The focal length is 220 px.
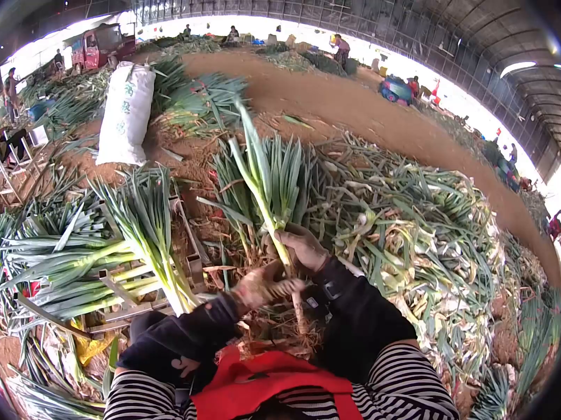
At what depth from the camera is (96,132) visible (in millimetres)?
1509

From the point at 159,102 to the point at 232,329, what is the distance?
1.762m

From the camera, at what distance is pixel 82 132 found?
137.4cm

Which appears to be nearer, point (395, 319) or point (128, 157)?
point (395, 319)

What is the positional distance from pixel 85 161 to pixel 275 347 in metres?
1.847

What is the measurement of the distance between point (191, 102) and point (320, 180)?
3.937ft

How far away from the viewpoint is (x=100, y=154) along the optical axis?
1118mm

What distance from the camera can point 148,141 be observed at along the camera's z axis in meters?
1.336

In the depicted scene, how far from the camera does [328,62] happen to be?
13.293 feet

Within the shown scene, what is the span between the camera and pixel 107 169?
3.809 feet

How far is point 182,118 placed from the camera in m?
1.501

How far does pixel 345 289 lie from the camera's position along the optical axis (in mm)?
382

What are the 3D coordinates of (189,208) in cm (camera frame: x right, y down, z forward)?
(-49.4, -0.8, 109.2)

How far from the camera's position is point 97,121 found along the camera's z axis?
5.231 ft

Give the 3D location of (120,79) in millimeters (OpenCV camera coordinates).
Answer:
(-1107, -931, 977)

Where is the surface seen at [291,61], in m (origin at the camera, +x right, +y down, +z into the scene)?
(0.311, -3.340, 4.007)

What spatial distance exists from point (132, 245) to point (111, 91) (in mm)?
1217

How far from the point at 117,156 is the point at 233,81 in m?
1.234

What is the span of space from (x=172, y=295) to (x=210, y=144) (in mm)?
1238
